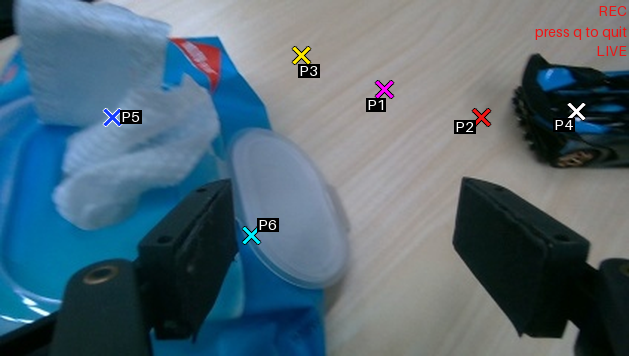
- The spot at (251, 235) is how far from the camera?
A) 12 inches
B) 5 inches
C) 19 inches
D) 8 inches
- B
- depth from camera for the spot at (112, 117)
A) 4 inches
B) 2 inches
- A
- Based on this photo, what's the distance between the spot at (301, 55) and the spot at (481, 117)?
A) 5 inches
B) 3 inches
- A
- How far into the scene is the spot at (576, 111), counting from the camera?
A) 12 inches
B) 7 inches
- B
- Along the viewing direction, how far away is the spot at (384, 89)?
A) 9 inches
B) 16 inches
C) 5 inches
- A
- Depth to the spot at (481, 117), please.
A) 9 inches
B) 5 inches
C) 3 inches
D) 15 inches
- A
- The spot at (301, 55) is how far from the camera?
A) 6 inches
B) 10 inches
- B
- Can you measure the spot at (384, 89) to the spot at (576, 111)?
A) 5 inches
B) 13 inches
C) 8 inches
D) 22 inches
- A
